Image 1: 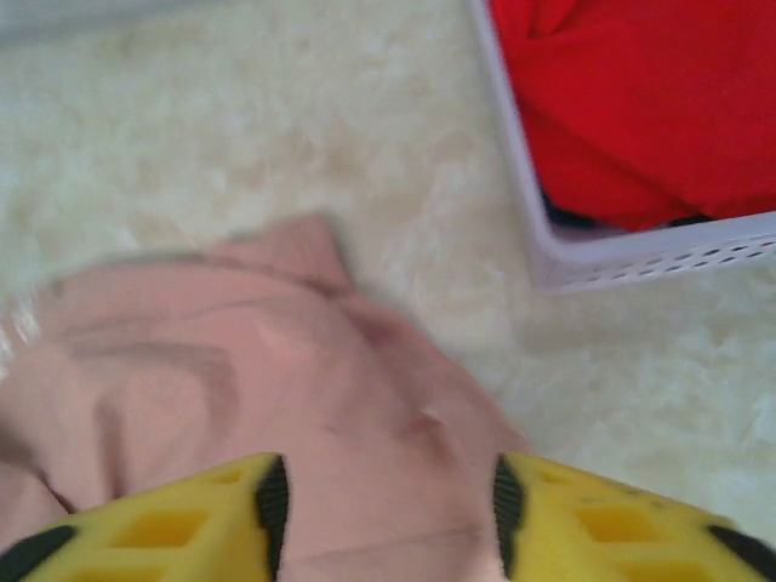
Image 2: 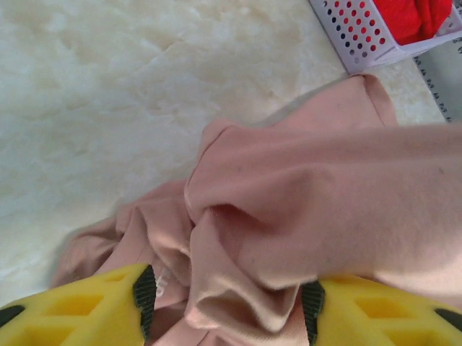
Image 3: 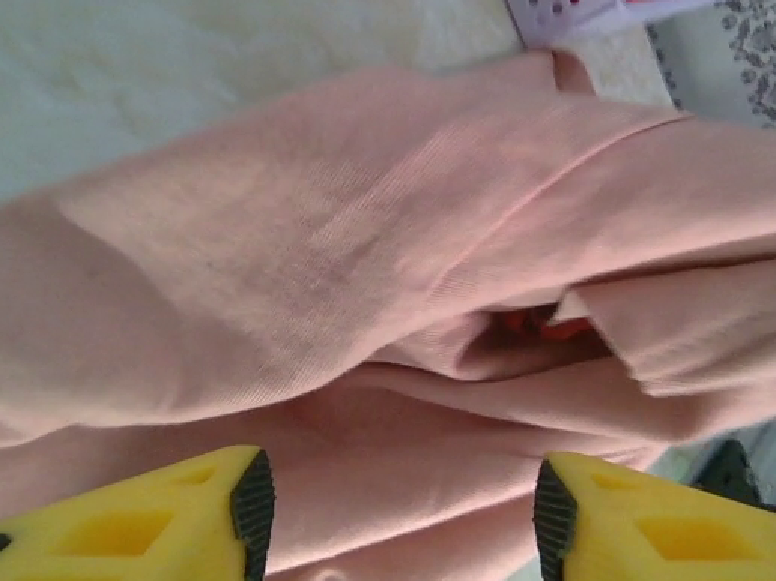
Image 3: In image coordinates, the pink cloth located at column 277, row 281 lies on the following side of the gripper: left.
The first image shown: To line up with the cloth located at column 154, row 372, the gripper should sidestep left.
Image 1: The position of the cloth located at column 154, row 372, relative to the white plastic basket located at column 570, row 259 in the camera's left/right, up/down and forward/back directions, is 0.24 m to the left, 0.07 m down and 0.09 m forward.
